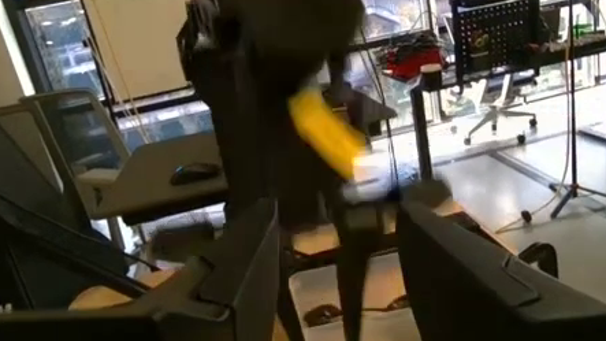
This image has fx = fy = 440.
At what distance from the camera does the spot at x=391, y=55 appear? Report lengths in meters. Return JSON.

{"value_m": 2.78}

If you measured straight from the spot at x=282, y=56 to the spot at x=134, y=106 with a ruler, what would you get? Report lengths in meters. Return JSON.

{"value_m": 3.21}

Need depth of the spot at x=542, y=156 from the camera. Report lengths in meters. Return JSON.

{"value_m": 3.02}

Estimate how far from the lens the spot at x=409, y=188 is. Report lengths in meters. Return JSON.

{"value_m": 0.29}

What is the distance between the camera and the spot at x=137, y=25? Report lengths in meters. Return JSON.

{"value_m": 3.01}

